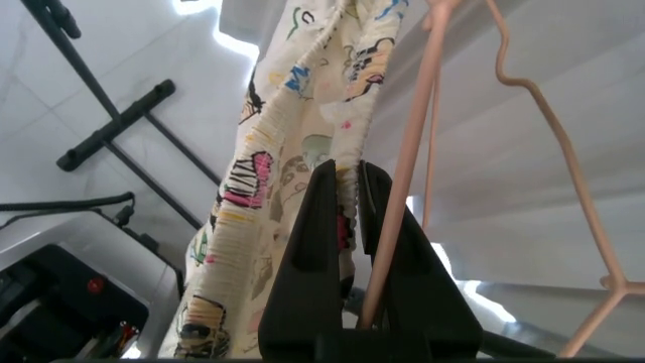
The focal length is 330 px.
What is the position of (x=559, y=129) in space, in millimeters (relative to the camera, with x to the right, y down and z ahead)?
(432, -93, 582)

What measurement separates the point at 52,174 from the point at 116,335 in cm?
49.2

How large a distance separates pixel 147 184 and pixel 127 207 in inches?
3.50

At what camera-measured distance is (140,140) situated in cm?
100.1

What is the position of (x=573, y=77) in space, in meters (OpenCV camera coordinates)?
(0.407, -0.167, 0.516)

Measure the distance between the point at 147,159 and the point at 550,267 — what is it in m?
1.223

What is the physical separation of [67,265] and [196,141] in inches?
19.48

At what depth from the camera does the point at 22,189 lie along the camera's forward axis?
886 mm

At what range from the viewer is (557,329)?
1129 millimetres

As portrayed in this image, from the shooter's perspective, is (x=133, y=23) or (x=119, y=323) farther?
(x=133, y=23)

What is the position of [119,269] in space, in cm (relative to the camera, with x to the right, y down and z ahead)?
(-46.0, 20.2, 73.3)

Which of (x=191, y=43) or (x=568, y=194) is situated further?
(x=191, y=43)

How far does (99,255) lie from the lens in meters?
0.723

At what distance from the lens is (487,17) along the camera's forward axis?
540 millimetres

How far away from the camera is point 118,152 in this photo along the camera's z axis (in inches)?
38.31

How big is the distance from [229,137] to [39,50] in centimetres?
59.4

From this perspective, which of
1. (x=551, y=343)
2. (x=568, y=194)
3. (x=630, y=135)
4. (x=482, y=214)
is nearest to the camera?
(x=630, y=135)

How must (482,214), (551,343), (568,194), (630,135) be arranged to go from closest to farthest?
(630,135) → (568,194) → (482,214) → (551,343)

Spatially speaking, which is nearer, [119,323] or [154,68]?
[119,323]

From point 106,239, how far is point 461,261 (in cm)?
111.5

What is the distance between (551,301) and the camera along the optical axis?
103.3 centimetres

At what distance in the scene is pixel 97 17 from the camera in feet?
3.289

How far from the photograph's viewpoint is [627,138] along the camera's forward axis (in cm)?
52.9
